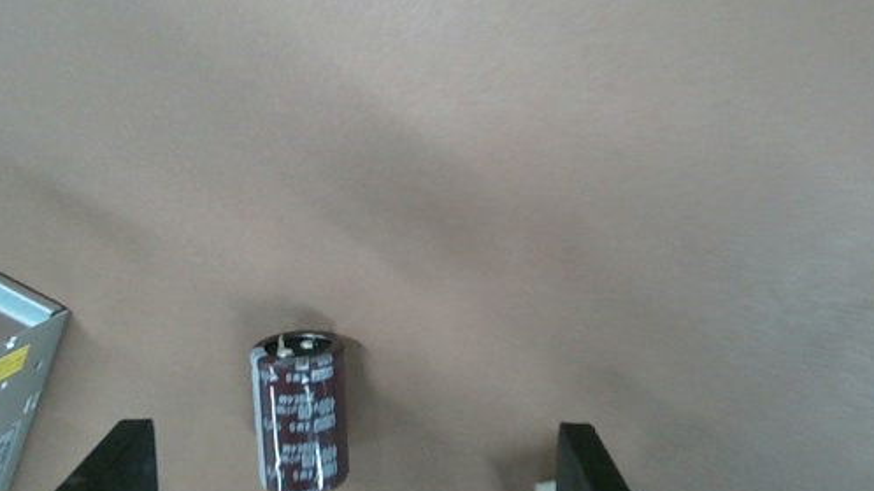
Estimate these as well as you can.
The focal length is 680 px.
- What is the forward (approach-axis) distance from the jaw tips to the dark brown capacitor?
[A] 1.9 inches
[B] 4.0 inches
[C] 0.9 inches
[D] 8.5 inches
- A
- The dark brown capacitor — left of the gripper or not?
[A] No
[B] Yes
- B
